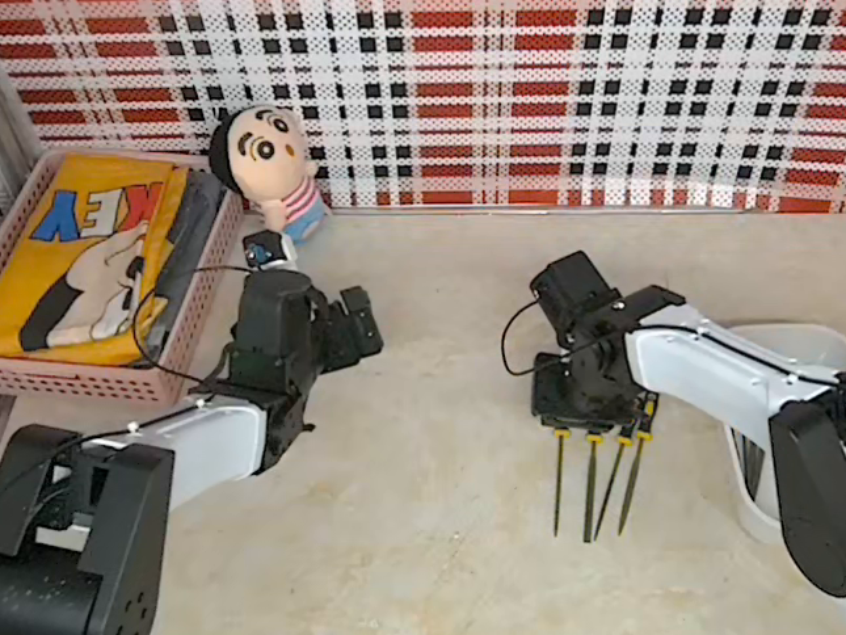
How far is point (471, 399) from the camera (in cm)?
106.4
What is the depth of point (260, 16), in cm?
106.9
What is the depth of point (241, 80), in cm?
114.0
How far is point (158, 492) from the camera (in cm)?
53.3
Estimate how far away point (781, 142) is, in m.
1.220
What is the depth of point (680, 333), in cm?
73.4
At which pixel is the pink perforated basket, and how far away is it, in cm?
(89, 379), 102.1 cm
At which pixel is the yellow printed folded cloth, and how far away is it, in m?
(84, 274), 1.087 m
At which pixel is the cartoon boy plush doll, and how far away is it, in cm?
(260, 148), 110.6 cm
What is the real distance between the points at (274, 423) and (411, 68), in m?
0.534
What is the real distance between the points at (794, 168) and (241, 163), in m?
0.695
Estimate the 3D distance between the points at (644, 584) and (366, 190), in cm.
63.3
